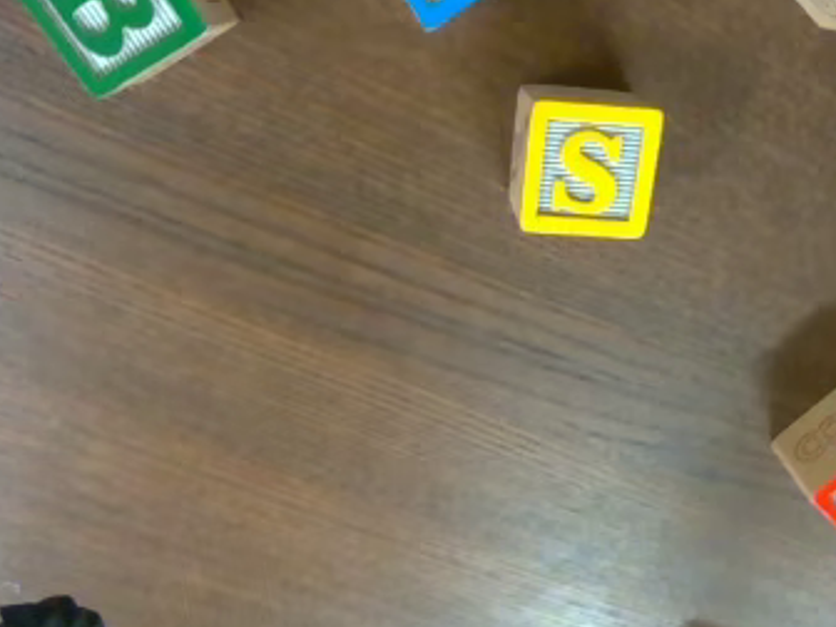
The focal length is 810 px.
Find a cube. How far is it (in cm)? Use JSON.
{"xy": [585, 140], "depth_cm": 18.2}
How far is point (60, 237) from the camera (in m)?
0.212
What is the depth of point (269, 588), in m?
0.267
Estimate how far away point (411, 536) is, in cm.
26.2
